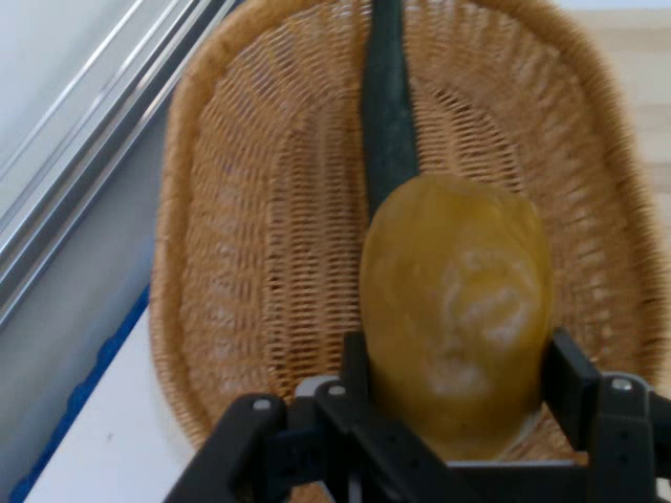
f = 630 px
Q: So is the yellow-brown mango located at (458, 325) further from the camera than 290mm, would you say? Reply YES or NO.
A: NO
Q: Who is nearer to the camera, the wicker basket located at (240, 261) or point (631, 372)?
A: Point (631, 372)
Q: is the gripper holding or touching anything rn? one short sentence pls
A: It has a rounded, shiny yellow-brown object that looks like a mango between its fingers.
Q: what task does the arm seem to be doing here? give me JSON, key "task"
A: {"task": "picking up the yellow-brown item from the basket or placing it in there"}
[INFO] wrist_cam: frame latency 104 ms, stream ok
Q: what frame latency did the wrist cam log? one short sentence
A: The logged frame latency is 104 ms.
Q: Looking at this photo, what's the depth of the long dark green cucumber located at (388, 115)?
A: About 387mm
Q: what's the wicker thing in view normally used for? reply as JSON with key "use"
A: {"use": "holding or carrying items such as food"}
